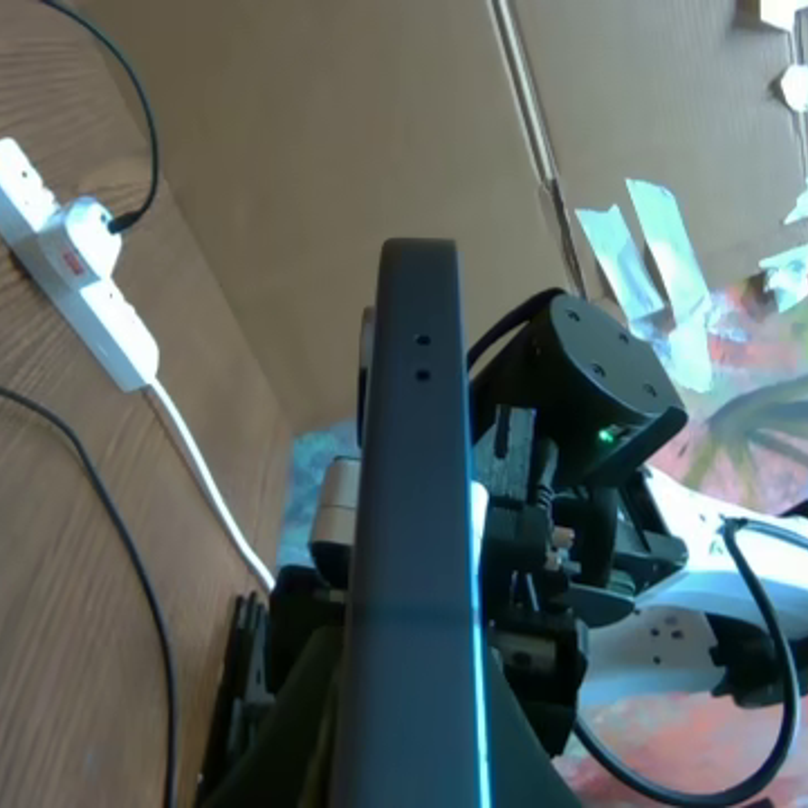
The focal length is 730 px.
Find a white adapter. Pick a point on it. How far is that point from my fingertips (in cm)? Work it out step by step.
Where the fingertips would meet: pixel (360, 664), depth ≈ 9.5 cm
White adapter: pixel (59, 236), depth ≈ 49.8 cm
Ahead = object depth − fingertip depth = 49.8 − 9.5 = 40.3 cm
Right of the fingertips ≈ -21.1 cm
Down from the fingertips ≈ -15.0 cm
Distance = √(ahead² + right² + down²) = √(40.3² + (-21.1)² + (-15.0)²) = 47.9 cm
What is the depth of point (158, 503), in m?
0.59
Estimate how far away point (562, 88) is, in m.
0.86
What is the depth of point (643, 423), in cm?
25.3
